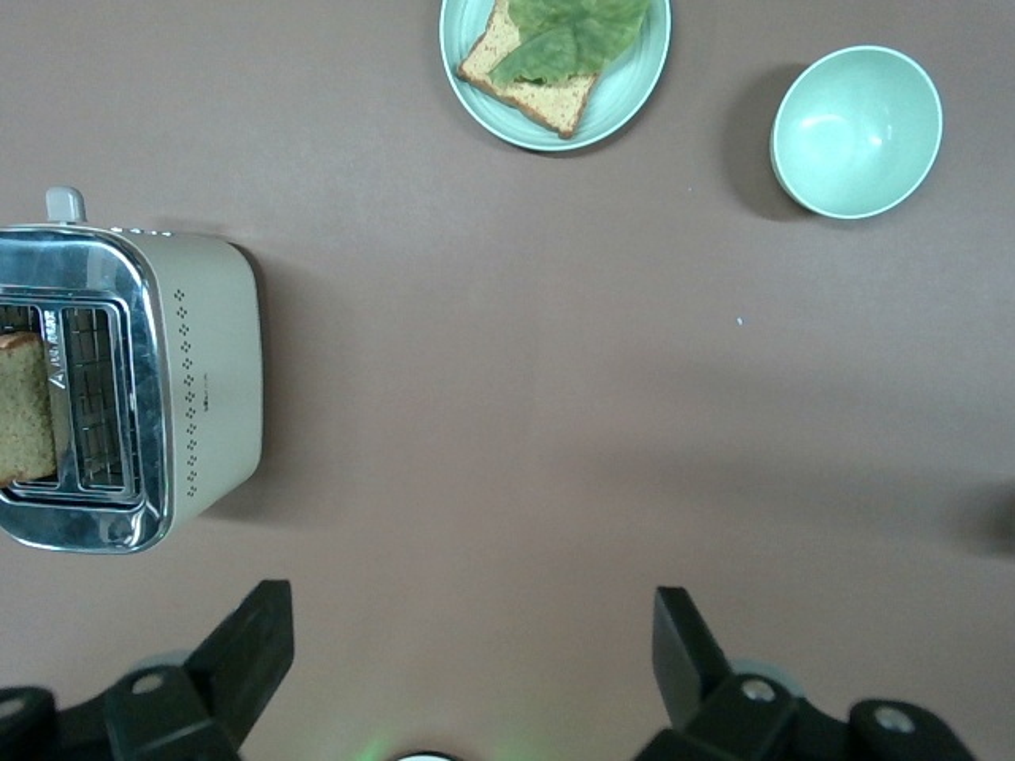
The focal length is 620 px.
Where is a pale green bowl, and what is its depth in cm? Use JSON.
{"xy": [857, 130], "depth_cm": 53.7}
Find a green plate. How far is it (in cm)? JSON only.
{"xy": [635, 87], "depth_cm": 54.2}
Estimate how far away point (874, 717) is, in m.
0.097
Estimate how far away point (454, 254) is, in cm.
58.9
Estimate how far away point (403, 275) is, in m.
0.596
